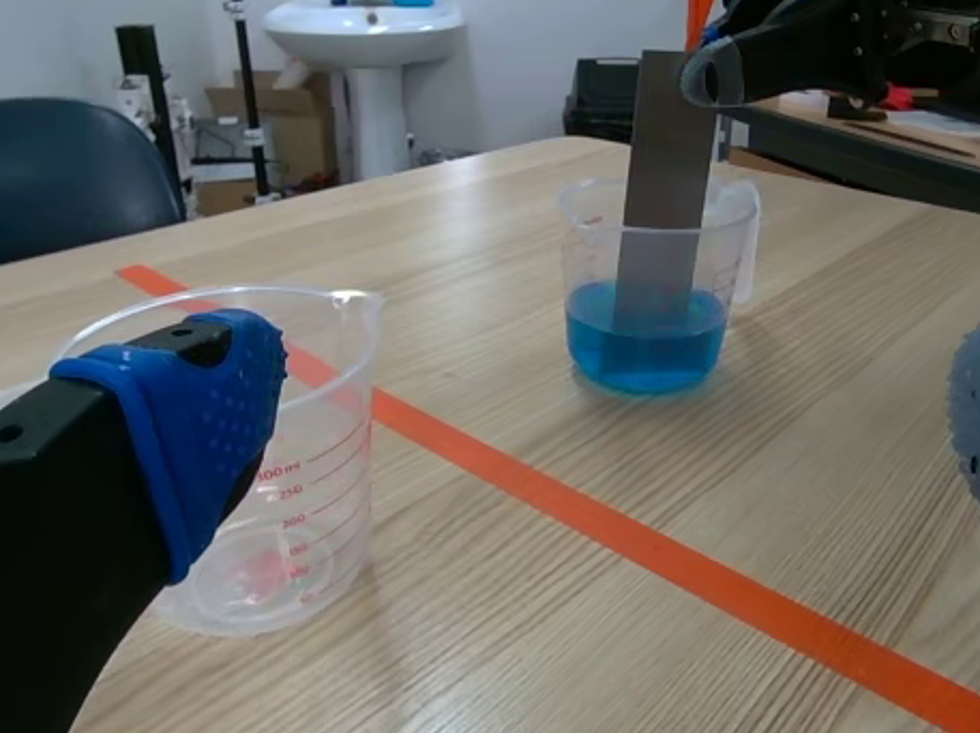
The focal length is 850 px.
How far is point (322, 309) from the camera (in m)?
0.275
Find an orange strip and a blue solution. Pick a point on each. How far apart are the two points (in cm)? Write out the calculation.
Orange strip: pixel (845, 652), depth: about 25.7 cm
Blue solution: pixel (627, 352), depth: about 38.8 cm
Offset in the image plane: about 10.8 cm
Depth offset = 38.8 - 25.7 = 13.1 cm
Straight-line distance = sqrt(offset in the image plane^2 + depth offset^2) = sqrt(10.8^2 + 13.1^2) = 17.0 cm
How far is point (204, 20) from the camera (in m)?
2.351
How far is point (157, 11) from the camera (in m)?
2.212
